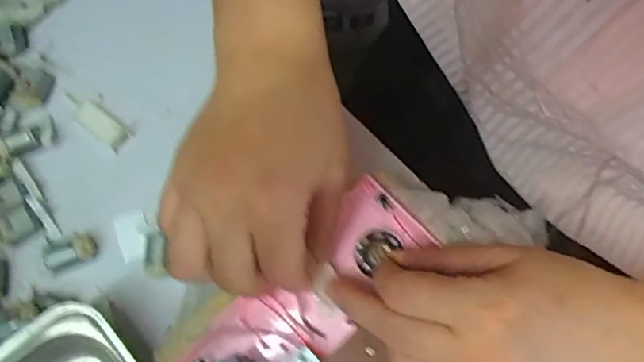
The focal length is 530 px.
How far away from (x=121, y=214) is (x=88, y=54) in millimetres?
122

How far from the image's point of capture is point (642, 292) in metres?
0.250

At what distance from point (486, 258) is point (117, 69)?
0.921ft

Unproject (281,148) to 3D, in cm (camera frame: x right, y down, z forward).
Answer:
(-1.8, -1.4, 23.1)

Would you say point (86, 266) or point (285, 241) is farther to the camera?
point (86, 266)

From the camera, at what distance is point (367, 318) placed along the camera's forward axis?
0.266 metres

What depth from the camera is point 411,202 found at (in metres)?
0.311

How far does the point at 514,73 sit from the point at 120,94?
260mm

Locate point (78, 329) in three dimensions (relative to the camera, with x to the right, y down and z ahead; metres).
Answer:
(-0.136, 0.083, 0.296)

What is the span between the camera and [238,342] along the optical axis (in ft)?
0.980

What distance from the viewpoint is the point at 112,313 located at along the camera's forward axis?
1.094 ft

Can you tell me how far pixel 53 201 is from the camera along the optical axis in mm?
353

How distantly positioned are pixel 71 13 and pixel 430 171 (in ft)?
1.000

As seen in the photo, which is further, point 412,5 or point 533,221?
point 412,5

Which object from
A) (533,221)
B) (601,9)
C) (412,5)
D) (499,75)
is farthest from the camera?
(412,5)

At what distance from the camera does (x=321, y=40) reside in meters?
0.260

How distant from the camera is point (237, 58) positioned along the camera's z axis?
0.255 meters

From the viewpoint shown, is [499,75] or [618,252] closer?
[499,75]

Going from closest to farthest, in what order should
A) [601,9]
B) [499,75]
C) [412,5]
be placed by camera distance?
[601,9] → [499,75] → [412,5]

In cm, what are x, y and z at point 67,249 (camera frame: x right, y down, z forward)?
(-16.0, 4.3, 33.1)

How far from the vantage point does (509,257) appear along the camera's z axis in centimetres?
26.4

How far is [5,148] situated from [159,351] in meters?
0.173
